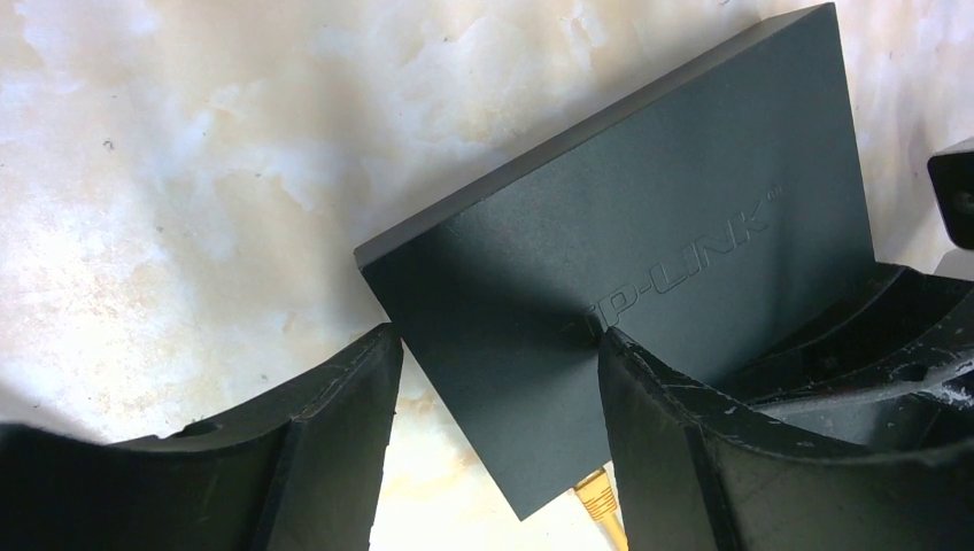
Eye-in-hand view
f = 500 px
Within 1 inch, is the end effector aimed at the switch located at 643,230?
No.
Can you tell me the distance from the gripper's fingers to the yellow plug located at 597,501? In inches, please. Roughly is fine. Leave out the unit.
3
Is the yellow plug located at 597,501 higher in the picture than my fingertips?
No.
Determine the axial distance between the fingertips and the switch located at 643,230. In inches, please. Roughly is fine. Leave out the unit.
1
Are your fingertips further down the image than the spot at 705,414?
No.
